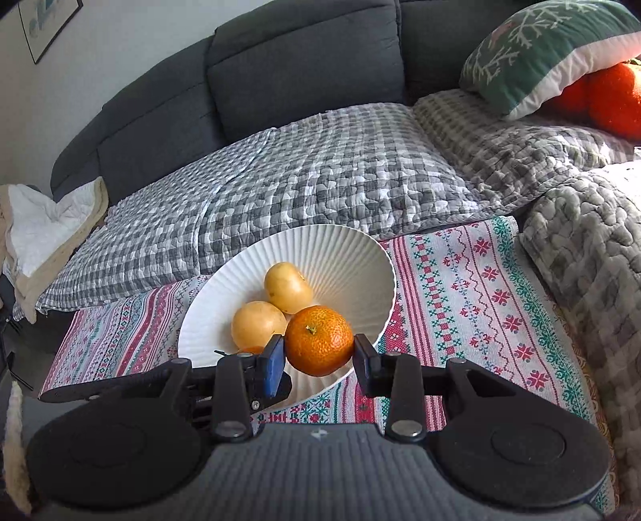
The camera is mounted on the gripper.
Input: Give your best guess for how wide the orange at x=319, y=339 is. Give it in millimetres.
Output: 31 millimetres
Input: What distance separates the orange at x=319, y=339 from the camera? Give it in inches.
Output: 5.0 inches
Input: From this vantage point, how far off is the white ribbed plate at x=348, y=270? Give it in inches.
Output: 10.9 inches
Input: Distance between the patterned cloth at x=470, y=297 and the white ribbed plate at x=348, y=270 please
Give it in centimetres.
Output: 11.4 centimetres
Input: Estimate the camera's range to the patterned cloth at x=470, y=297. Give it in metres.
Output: 0.228 metres
